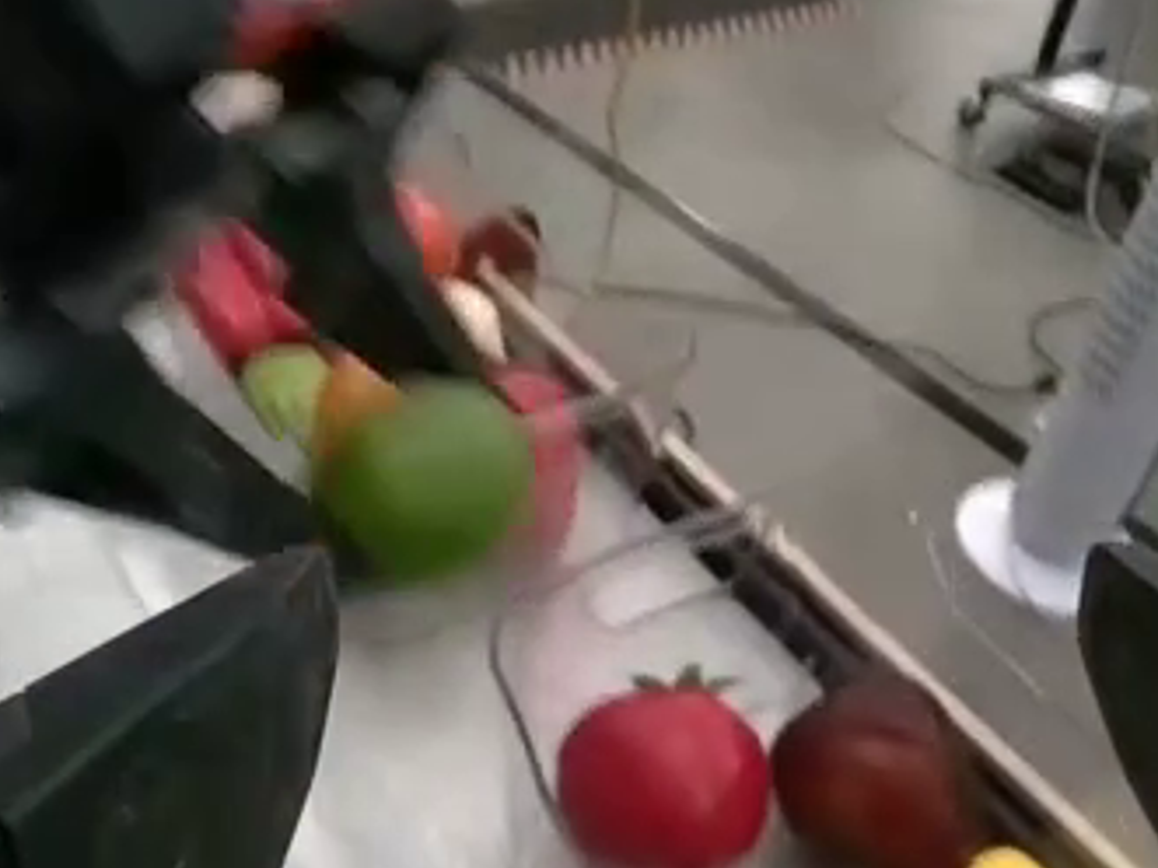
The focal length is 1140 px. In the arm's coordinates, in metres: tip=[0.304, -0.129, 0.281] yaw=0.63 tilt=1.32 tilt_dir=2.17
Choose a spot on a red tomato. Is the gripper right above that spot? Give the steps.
Red tomato: at (662, 768)
Spot straight below the gripper: below the image
Error right in the image ≈ 0.032 m
Error up in the image ≈ 0.150 m
Image right, in the arm's axes = (cos(yaw), sin(yaw)) = (cos(0.63), sin(0.63)) = (0.808, 0.589)
Image up, in the arm's axes = (-sin(yaw), cos(yaw)) = (-0.589, 0.808)
Move = error right * image right + error up * image up = 0.032 * (0.808, 0.589) + 0.150 * (-0.589, 0.808) = (-0.062, 0.140) m
Target = tip + move = (0.304, -0.129) + (-0.062, 0.140) = (0.242, 0.011) m
Distance to move = sqrt((-0.062)^2 + 0.140^2) = 0.153 m
Lined up (within 0.02 m)? 0.153 >= 0.02, so no
